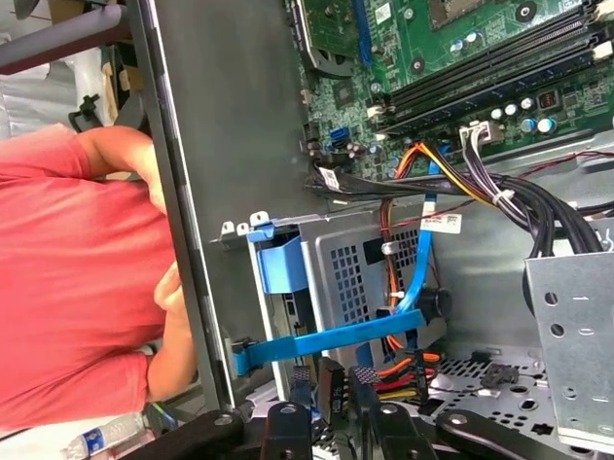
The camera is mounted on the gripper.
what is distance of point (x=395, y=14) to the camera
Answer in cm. It's roughly 30.0 cm from the lens.
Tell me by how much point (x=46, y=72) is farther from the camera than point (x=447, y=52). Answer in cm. About 195.4 cm.
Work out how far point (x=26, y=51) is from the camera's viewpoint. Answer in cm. Estimated at 58.0 cm.
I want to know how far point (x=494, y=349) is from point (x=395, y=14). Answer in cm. ~27.2 cm
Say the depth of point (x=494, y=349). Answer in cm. 29.7 cm from the camera.
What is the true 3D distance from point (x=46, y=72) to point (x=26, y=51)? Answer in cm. About 208.2 cm, straight-line.
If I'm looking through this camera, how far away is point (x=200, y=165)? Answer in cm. Looks like 27.1 cm.
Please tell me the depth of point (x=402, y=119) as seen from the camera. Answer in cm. Approximately 29.6 cm.
